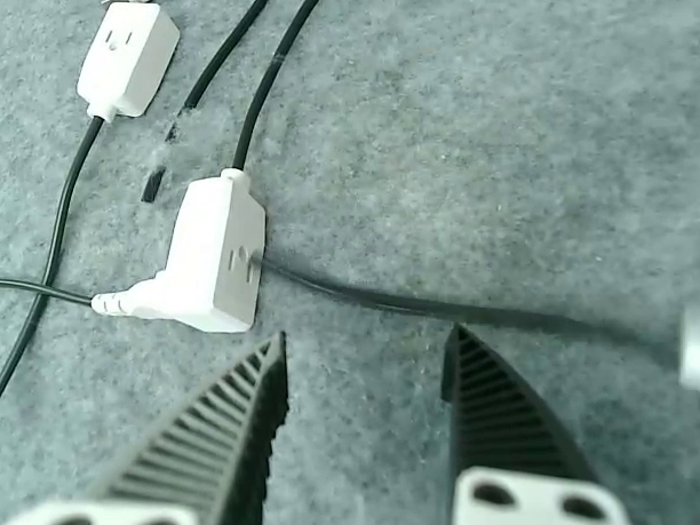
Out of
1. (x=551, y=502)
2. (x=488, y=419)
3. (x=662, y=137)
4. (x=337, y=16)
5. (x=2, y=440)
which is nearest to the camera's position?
(x=551, y=502)

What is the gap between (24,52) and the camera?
11.16 inches

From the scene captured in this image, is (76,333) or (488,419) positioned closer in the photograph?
(488,419)

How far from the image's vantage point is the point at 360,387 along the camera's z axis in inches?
6.50

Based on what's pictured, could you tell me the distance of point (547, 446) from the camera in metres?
0.087

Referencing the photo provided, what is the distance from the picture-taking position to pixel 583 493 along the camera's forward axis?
7.5 centimetres

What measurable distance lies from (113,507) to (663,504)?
0.431 feet

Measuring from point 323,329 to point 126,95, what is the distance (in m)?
0.142

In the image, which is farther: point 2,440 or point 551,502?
point 2,440

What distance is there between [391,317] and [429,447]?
41 millimetres

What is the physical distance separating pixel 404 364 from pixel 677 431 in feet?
0.246

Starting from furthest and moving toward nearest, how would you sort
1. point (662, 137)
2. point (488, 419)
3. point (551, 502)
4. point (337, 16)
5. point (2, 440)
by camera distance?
1. point (337, 16)
2. point (2, 440)
3. point (662, 137)
4. point (488, 419)
5. point (551, 502)

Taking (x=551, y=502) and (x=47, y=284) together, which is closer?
(x=551, y=502)

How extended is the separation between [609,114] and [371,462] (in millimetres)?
137

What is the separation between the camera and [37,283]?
8.70 inches

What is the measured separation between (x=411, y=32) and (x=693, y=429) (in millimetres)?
170

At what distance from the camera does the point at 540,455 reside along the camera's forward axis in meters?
0.085

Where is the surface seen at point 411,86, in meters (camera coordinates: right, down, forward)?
(0.024, -0.069, 0.202)

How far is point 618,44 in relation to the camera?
0.601 feet

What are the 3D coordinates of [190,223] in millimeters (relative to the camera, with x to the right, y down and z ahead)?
(-54, -13, 174)

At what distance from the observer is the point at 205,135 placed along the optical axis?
8.71 inches

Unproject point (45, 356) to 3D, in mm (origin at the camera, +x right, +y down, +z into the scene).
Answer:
(-122, 37, 205)

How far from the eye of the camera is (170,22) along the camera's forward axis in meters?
0.241
